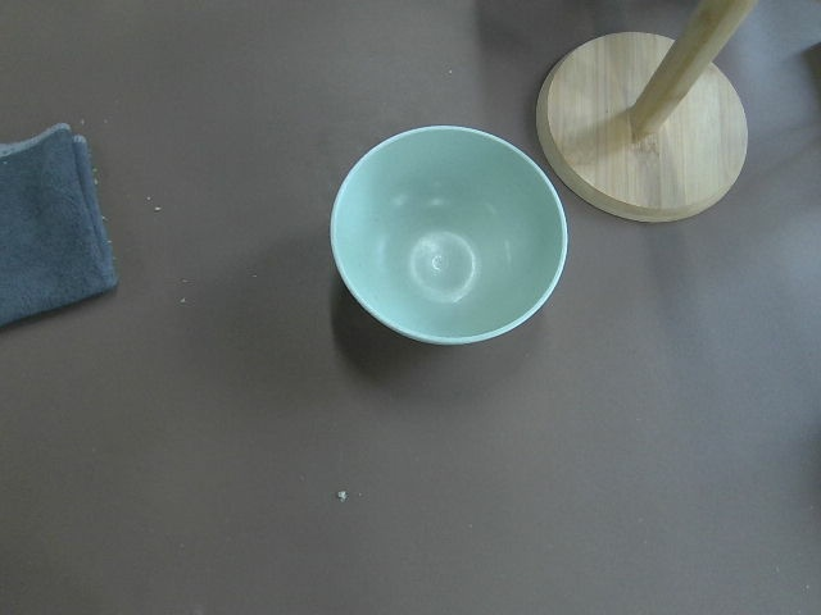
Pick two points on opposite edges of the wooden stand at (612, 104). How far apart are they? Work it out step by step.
Physical size ≈ 14.6 cm
Opposite edges: (539, 100), (743, 113)
Size in the image = √((743 - 539)² + (113 - 100)²) = 204 px
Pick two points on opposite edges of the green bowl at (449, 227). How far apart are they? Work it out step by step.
Physical size ≈ 13.2 cm
Opposite edges: (331, 235), (566, 235)
Size in the image = 566 - 331 = 235 px
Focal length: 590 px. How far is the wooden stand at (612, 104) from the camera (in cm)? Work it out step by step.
Depth = focal length · physical size / size in the image = 590 · 14.6 / 204 = 42.2 cm
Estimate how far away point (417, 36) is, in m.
0.441
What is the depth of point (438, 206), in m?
0.378
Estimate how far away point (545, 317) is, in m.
0.381
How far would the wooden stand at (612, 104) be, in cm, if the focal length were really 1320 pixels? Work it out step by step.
Depth = focal length · physical size / size in the image = 1320 · 14.6 / 204 = 94.5 cm
